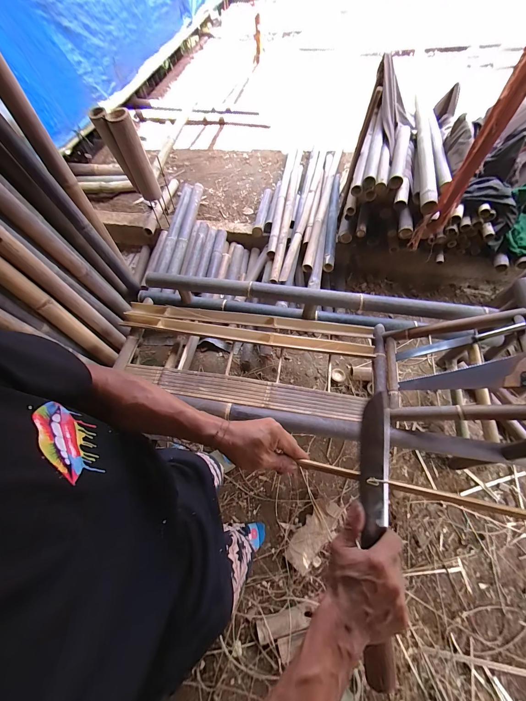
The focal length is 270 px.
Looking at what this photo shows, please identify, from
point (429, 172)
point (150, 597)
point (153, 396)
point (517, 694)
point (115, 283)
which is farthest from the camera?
point (115, 283)

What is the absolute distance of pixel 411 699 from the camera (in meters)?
0.90

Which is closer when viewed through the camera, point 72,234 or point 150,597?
point 150,597

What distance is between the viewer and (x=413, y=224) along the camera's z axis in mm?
1348

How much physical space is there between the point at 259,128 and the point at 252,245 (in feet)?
4.41

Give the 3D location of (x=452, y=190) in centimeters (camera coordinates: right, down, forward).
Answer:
(73.7, -62.1, 105.8)

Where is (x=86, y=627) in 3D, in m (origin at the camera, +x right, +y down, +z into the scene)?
(-0.143, 0.224, 0.221)

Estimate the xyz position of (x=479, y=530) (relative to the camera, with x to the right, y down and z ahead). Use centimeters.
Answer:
(90.0, 74.6, 113.2)

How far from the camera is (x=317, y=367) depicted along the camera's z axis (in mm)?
1505

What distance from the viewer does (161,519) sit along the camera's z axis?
35.7 cm

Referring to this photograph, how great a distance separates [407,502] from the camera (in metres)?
1.18

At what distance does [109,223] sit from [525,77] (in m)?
1.94

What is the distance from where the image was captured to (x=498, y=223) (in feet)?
4.57

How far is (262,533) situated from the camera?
1138 mm

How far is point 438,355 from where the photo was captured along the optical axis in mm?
1461

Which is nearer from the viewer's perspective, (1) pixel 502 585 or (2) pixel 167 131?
(1) pixel 502 585

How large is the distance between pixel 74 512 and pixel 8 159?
4.387ft

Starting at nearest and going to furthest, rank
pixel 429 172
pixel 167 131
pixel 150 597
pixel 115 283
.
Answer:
pixel 150 597 < pixel 429 172 < pixel 115 283 < pixel 167 131

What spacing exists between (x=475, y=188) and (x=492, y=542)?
162.7 centimetres

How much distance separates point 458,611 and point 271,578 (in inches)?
27.72

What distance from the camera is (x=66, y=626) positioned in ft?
0.68

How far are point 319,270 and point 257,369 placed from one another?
624 mm

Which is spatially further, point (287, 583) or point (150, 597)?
point (287, 583)
